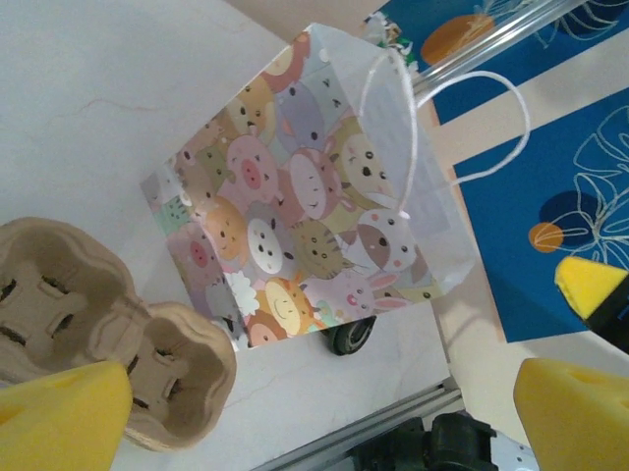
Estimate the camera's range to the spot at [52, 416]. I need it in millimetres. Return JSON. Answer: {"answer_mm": 69}
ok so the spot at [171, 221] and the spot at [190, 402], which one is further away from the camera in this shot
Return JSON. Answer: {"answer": "spot at [171, 221]"}
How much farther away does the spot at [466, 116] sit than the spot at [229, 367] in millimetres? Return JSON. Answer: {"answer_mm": 568}
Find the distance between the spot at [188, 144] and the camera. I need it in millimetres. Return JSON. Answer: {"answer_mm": 360}
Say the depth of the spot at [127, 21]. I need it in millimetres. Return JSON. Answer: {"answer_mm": 481}
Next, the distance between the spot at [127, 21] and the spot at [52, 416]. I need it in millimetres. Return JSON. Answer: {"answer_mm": 545}
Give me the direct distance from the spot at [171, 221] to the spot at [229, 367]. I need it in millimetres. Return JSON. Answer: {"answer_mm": 162}
